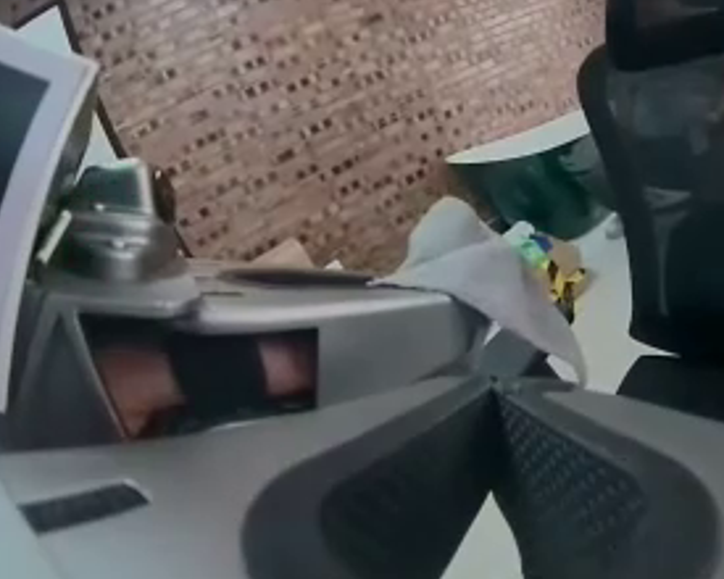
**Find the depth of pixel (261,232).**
197 cm.

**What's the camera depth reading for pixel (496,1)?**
183 cm.

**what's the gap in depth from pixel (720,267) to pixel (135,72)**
120 cm.

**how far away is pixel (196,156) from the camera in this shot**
179 cm.

